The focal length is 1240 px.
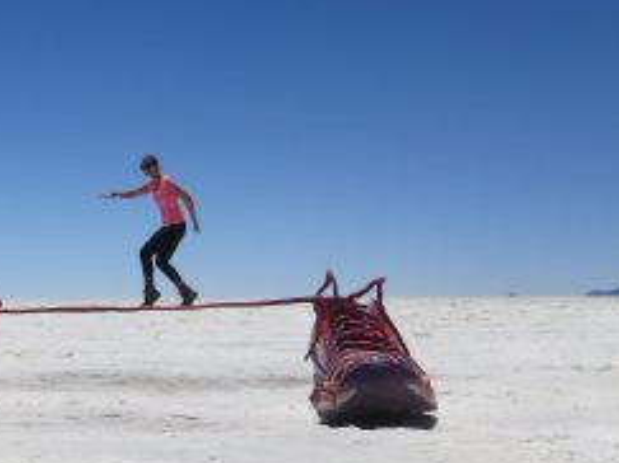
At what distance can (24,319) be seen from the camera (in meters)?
10.4

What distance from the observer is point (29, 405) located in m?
5.10

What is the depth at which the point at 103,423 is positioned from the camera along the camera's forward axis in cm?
472

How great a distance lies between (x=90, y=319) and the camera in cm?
1064

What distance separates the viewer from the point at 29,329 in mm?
9142

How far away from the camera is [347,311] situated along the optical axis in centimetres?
566
